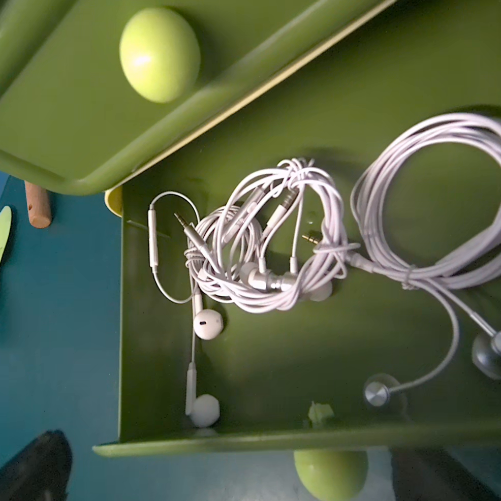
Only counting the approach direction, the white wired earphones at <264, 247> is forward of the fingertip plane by 10.3 centimetres.
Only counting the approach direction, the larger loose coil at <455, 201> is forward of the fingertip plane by 6.2 centimetres.
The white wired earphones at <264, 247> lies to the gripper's right.
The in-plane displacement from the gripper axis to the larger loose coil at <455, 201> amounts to 8.8 centimetres to the right and 5.0 centimetres up.
